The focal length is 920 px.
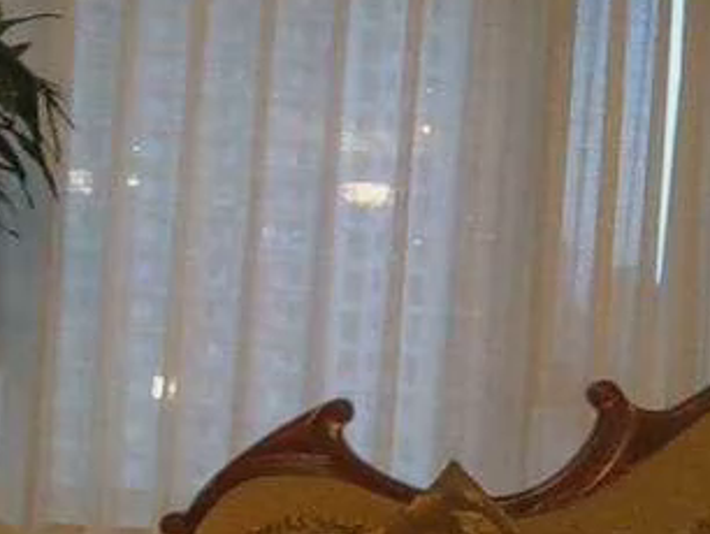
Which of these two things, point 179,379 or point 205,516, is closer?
point 205,516

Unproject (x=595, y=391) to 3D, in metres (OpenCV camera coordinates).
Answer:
(0.505, 0.262, 1.893)

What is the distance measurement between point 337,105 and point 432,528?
136.3 centimetres

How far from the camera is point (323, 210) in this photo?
2536mm

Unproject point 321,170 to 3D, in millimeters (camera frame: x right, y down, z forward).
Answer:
(-90, -254, 2546)

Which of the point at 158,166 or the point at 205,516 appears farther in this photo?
the point at 158,166

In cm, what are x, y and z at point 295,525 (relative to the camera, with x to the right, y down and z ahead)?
(-10.7, 46.8, 160.9)

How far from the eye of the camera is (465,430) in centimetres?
249.1

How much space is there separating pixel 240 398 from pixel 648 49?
1479 millimetres

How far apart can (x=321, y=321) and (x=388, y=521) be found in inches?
38.76

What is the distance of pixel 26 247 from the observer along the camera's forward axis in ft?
8.253

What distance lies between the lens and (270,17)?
258.2cm

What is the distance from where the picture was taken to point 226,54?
257.1 cm

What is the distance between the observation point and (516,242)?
99.89 inches

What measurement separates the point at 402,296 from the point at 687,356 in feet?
2.696

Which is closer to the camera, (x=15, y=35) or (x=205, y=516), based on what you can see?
(x=205, y=516)

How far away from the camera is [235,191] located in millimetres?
2536

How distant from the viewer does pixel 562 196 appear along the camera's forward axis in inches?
100.41

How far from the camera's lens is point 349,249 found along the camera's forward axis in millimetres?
2528

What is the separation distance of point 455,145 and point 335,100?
34.9 centimetres

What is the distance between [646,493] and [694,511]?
0.111m
